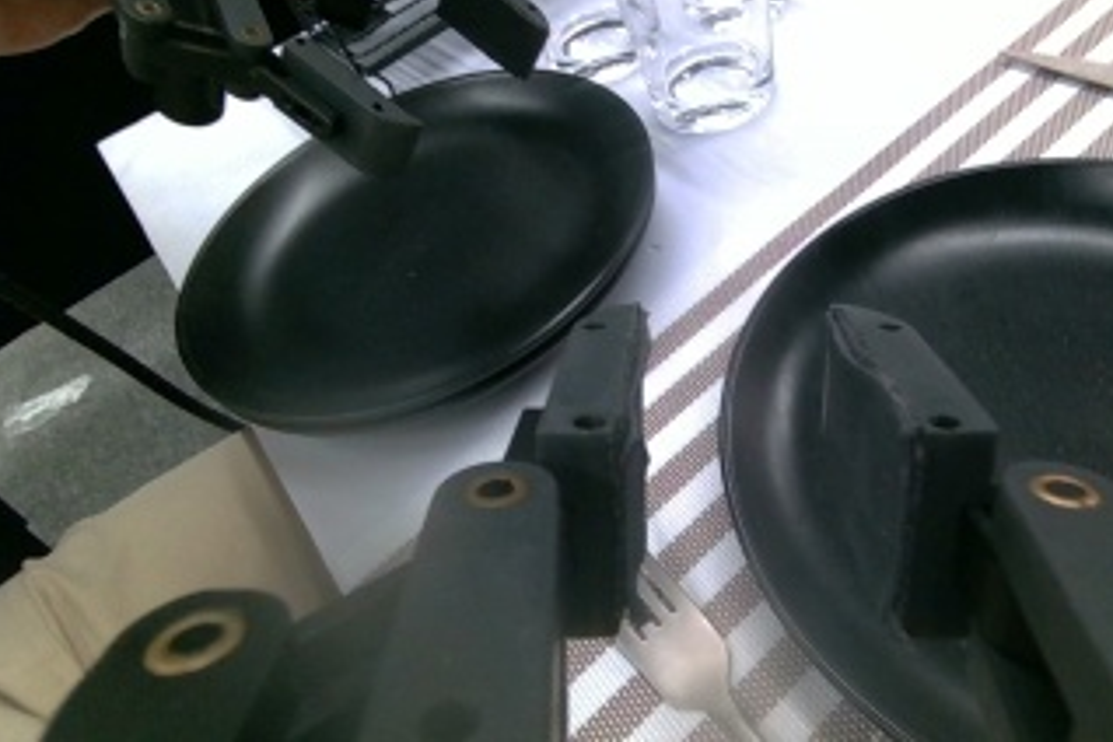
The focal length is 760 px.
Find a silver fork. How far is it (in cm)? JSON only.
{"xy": [673, 645], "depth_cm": 21.9}
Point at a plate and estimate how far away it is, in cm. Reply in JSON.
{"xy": [379, 288], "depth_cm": 32.7}
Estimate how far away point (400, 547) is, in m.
0.262
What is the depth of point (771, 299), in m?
0.262
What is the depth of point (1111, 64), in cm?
33.9
